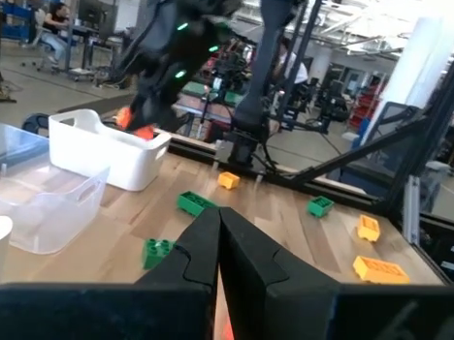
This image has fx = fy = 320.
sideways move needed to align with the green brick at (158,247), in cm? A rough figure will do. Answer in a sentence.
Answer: Centering the tool tip on the green brick at (158,247) calls for a sideways translation of 5 centimetres left.
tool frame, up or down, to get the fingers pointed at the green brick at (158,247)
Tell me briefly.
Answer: Go down.
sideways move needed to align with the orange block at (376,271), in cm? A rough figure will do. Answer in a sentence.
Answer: Centering the tool tip on the orange block at (376,271) calls for a sideways translation of 25 centimetres right.
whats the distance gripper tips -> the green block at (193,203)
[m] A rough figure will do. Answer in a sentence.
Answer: The distance separating the green block at (193,203) from the fingertips is 0.39 metres.
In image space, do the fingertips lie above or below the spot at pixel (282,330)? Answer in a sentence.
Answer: In the photo, the fingertips are above the spot at pixel (282,330).
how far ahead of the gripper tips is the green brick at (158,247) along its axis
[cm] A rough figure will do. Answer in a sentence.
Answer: The forward offset of the green brick at (158,247) from the gripper's fingertips along the gripper's axis is 22 centimetres.
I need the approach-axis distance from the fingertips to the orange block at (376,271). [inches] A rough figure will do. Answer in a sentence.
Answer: To be level with the orange block at (376,271), the gripper must still advance 11 inches.
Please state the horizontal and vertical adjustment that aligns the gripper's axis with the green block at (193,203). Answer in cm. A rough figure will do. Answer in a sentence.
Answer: It's 1 centimetre left and 17 centimetres down in the gripper's frame.
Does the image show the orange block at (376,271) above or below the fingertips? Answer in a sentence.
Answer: The orange block at (376,271) appears below the fingertips in the image.
